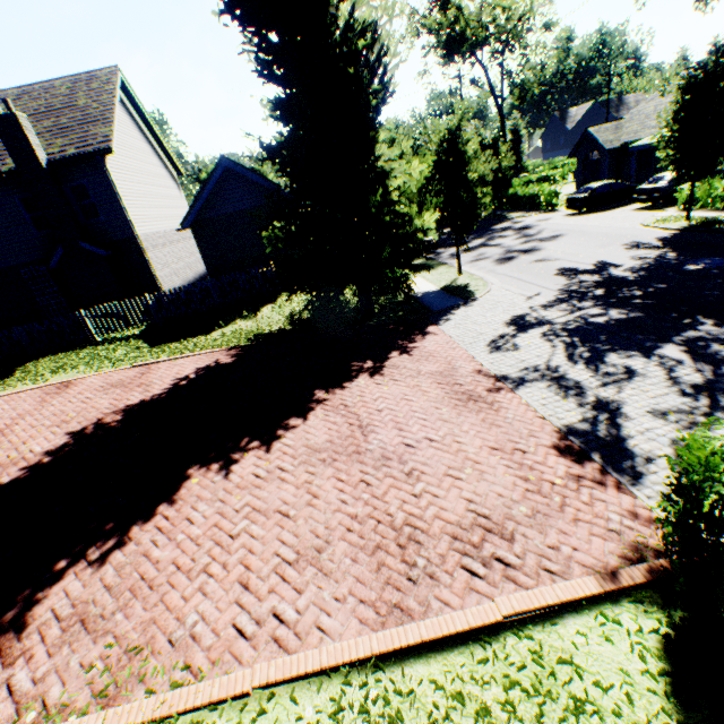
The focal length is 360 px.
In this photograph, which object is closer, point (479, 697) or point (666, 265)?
point (479, 697)

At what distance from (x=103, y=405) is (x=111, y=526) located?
16.9 feet

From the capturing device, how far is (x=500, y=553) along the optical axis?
4379mm

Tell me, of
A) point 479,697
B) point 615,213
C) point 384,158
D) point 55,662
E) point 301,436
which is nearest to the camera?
point 479,697

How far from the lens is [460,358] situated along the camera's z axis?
959 centimetres

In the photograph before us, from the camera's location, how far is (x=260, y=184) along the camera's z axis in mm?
16766

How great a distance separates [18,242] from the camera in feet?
53.1

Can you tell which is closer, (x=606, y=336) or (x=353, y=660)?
(x=353, y=660)

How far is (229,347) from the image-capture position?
40.1ft

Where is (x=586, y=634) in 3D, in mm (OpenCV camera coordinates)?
(2197, 2661, 3541)

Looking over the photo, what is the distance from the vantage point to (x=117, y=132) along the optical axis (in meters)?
17.4

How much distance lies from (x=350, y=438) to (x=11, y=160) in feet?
64.0

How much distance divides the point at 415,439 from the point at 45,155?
19305 millimetres

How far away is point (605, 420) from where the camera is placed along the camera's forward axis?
6.23 meters

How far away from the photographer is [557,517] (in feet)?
15.6

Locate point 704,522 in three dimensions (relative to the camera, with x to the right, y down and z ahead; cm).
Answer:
(329, 154, 348)

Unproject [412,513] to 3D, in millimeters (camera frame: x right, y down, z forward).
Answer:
(706, 2119, 5078)

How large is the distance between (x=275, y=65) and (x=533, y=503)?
45.5 feet

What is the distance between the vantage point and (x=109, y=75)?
17875 mm

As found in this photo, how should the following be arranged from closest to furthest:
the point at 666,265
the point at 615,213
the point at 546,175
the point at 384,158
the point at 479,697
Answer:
the point at 479,697 < the point at 384,158 < the point at 666,265 < the point at 615,213 < the point at 546,175

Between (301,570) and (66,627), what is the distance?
8.73 feet

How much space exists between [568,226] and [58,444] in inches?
1003

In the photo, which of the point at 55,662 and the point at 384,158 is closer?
the point at 55,662
